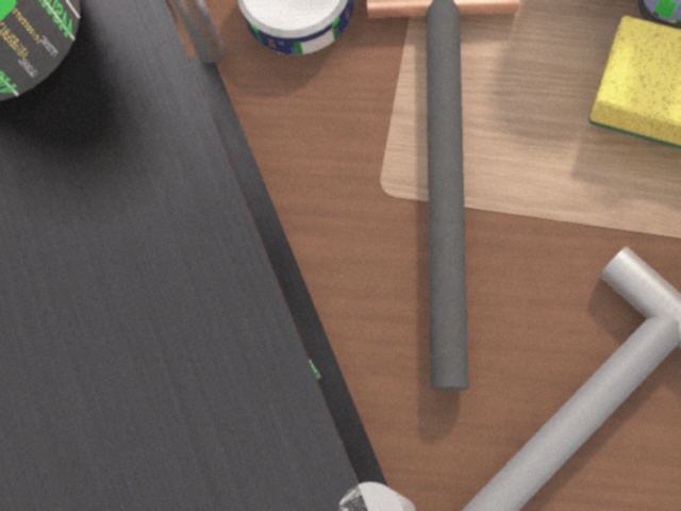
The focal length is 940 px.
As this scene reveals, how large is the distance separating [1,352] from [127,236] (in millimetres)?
60

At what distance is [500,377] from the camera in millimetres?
633

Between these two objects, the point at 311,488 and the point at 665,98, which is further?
the point at 665,98

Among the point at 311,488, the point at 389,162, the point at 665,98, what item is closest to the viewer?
the point at 311,488

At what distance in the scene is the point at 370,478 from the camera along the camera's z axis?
2.025 ft

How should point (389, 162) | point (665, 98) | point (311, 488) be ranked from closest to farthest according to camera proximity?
1. point (311, 488)
2. point (665, 98)
3. point (389, 162)

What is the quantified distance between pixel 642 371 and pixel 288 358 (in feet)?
1.15

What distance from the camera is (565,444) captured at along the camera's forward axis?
59.4cm

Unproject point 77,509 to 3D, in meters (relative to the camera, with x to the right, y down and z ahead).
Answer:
(-0.089, 0.086, 0.319)

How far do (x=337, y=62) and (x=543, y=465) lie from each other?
1.070ft

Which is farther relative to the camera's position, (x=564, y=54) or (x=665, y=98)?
(x=564, y=54)

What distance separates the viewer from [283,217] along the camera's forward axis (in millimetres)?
677

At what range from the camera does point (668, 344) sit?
1.989 ft

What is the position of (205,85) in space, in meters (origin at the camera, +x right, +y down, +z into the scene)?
(-0.101, -0.127, 0.703)

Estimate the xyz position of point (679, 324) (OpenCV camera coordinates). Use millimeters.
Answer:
(219, 44, 607)

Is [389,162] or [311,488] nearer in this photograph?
[311,488]

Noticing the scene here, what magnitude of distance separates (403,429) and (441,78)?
0.808ft

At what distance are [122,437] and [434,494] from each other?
337mm

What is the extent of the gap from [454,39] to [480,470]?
0.989 ft

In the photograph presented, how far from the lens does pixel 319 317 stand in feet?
2.15

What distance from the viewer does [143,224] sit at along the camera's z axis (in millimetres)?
344

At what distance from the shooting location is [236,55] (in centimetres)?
71.4

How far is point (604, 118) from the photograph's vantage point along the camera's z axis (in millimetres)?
656
